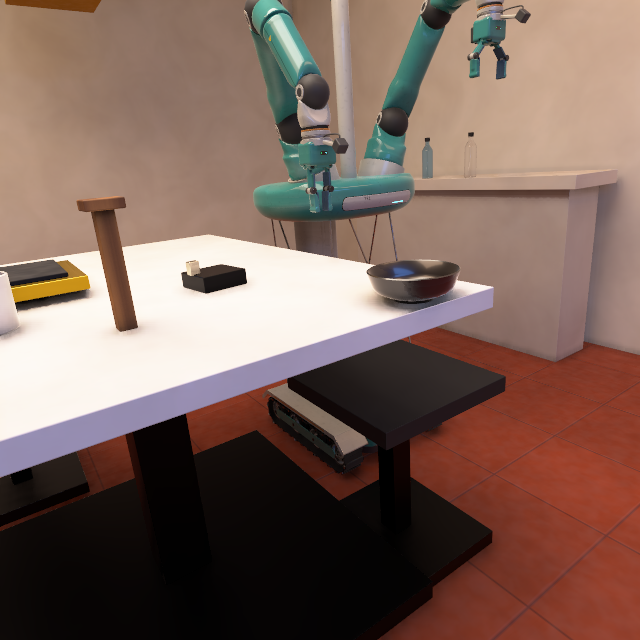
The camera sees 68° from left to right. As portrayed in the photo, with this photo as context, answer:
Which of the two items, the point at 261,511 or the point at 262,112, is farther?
the point at 262,112

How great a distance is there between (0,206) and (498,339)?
3203mm

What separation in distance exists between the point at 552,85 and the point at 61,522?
2782mm

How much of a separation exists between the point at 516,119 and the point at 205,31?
243.3 centimetres

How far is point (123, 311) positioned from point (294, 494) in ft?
3.184

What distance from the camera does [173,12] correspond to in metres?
3.443

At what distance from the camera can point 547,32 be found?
2338 millimetres

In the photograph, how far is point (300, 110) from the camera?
1007 millimetres

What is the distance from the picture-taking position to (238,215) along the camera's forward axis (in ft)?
13.309

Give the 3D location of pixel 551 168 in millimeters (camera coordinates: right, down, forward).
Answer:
(1201, -786, 2477)

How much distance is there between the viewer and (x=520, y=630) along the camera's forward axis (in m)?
1.042

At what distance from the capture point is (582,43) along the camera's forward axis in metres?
2.222

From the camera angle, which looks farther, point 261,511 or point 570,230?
point 570,230

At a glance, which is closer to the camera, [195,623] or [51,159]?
[195,623]

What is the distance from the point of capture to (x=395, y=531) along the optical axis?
127.7cm

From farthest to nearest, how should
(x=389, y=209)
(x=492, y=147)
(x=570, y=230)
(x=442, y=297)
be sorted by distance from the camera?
1. (x=492, y=147)
2. (x=570, y=230)
3. (x=389, y=209)
4. (x=442, y=297)

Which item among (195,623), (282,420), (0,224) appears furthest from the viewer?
(0,224)

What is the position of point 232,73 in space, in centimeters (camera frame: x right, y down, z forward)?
(-69.1, -194.8, 377.4)

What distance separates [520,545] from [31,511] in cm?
148.0

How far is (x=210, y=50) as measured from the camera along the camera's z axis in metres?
3.643

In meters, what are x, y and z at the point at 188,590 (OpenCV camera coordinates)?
(-0.316, 0.650, 1.147)

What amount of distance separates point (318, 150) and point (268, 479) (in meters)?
1.027

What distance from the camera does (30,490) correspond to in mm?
1590
